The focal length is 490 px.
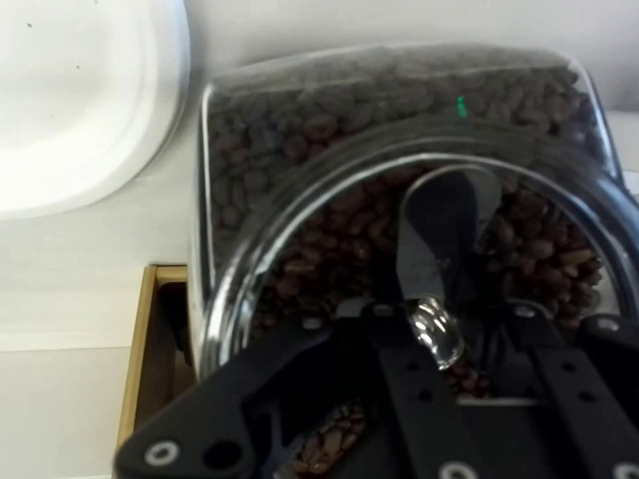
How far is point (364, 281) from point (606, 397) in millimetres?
90

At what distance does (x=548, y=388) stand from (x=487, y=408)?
0.012m

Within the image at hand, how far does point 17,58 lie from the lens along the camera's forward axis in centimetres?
21.2

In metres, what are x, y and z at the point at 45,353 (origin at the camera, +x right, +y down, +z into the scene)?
(-0.221, 0.093, 0.402)

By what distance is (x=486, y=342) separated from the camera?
5.20 inches

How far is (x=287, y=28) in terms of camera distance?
21.1cm

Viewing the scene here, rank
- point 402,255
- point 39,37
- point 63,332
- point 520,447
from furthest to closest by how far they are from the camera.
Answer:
point 63,332 > point 39,37 > point 402,255 > point 520,447

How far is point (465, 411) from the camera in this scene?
93 mm

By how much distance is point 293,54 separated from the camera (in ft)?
0.715

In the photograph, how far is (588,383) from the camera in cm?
9.1

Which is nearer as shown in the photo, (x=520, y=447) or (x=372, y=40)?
(x=520, y=447)

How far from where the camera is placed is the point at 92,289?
0.347m

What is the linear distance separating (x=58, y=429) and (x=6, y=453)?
37mm

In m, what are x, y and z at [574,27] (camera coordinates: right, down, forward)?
(0.116, -0.096, 0.219)

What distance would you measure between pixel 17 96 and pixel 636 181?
0.345 m

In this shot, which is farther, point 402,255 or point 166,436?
point 402,255

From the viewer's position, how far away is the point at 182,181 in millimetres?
276

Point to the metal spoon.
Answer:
(436, 328)
